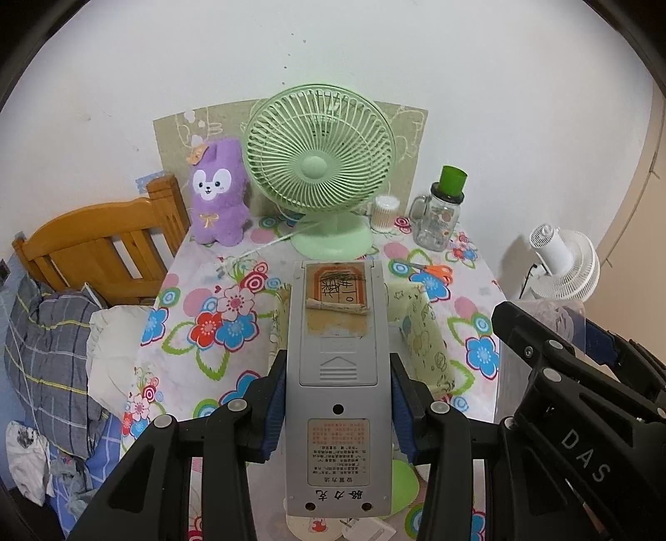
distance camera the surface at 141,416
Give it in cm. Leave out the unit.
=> 26.4
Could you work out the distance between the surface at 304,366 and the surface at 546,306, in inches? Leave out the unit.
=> 5.4
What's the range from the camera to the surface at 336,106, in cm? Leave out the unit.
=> 24.9
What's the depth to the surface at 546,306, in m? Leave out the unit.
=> 0.112
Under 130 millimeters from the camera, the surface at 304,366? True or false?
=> True
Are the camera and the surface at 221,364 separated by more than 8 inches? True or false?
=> True
